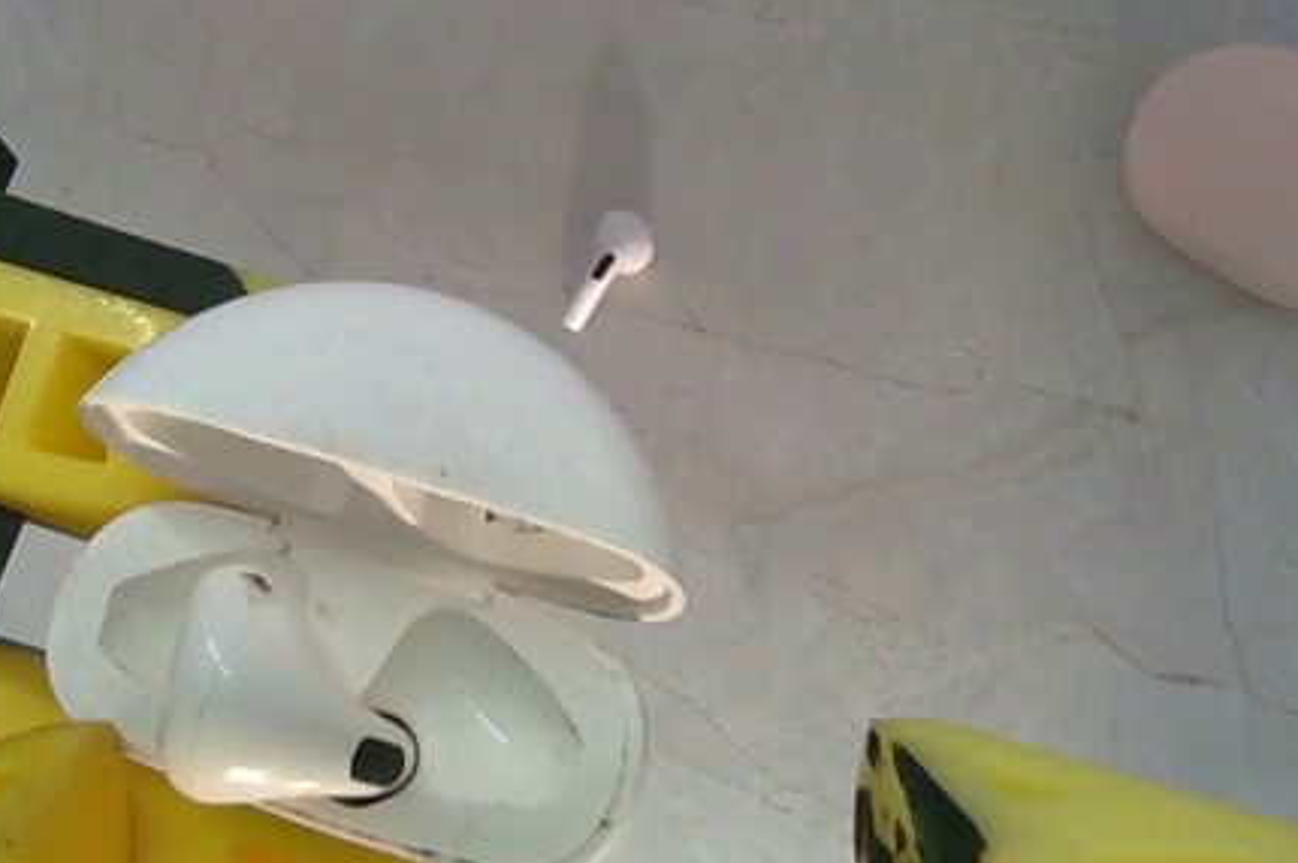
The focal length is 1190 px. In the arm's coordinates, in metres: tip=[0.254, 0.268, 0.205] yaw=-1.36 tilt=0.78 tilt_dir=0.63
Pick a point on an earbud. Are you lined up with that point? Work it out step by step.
Earbud: at (264, 722)
Going straight down, the gripper lands at: (493, 783)
Gap right in the image ≈ -0.012 m
Gap up in the image ≈ 0.006 m
Image right, in the arm's axes = (cos(yaw), sin(yaw)) = (cos(-1.36), sin(-1.36)) = (0.209, -0.978)
Image up, in the arm's axes = (-sin(yaw), cos(yaw)) = (0.978, 0.209)
Move = gap right * image right + gap up * image up = -0.012 * (0.209, -0.978) + 0.006 * (0.978, 0.209) = (0.003, 0.013) m
New position = tip + move = (0.254, 0.268) + (0.003, 0.013) = (0.257, 0.281) m
Length of the move = sqrt(0.003^2 + 0.013^2) = 0.013 m
Lined up (within 0.02 m)? 0.013 < 0.02, so yes
